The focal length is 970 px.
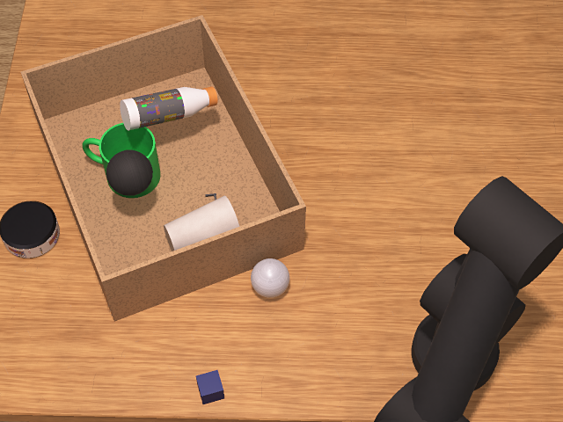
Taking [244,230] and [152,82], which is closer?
[244,230]

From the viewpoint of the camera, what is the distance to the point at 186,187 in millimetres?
1512

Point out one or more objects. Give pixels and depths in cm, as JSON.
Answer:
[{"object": "cup", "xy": [201, 223], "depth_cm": 140.0}, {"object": "ball", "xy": [129, 172], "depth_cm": 136.6}]

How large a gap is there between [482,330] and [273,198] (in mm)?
471

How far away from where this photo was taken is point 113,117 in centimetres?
158.6

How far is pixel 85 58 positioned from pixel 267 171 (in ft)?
1.113

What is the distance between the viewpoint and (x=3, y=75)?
250.1cm

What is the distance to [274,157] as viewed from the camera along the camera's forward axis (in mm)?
1400

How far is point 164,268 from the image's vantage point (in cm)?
132.8

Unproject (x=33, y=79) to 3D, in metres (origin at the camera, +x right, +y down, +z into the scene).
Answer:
(-0.385, -0.204, 1.500)

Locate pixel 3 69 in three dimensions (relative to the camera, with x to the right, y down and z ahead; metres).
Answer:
(-0.722, -0.367, 2.510)

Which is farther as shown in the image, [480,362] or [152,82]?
[152,82]

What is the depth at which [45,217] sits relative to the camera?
1442mm

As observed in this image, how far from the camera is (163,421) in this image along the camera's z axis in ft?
4.349

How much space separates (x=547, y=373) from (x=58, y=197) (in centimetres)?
77.7

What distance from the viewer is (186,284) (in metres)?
1.391

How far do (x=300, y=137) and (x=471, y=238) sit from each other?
0.519 metres

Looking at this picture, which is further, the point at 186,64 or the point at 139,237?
the point at 186,64
